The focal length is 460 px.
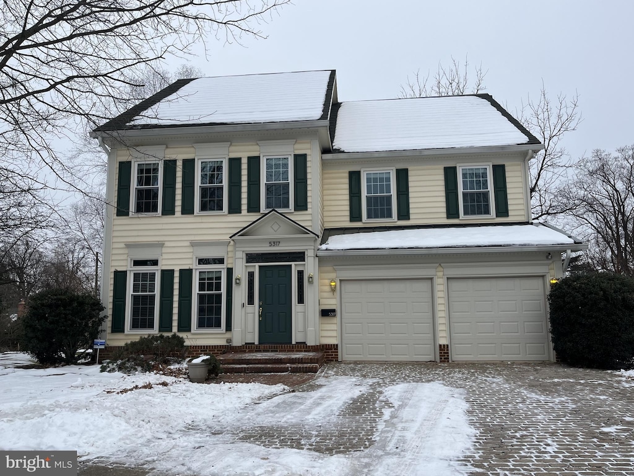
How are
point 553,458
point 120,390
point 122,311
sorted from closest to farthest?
point 553,458
point 120,390
point 122,311

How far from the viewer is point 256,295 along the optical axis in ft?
38.4

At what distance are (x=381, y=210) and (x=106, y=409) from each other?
29.6ft

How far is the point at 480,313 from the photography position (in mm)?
11789

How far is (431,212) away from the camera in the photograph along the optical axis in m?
13.0

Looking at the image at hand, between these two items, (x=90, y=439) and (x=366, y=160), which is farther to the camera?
(x=366, y=160)

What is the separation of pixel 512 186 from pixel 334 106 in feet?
23.4

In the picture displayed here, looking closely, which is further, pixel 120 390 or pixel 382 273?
pixel 382 273

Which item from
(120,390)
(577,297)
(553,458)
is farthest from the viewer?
(577,297)

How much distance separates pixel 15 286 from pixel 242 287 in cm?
2022

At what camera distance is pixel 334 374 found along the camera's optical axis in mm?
10000

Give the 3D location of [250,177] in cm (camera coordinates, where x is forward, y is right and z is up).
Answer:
(1246, -179, 162)

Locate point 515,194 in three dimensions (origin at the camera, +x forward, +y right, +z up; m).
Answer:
(12.86, 5.50, 1.21)

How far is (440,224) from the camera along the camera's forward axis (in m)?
12.9

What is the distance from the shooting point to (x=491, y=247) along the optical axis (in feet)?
37.1

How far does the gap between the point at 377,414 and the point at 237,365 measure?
4.62 meters

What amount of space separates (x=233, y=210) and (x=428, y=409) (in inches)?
297

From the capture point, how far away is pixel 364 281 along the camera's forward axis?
12.1m

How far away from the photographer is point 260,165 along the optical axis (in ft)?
41.0

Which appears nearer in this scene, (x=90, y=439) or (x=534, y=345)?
(x=90, y=439)

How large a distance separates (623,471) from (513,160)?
396 inches

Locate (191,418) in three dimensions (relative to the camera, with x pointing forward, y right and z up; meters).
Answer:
(6.32, -1.71, -2.46)

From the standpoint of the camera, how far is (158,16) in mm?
6168
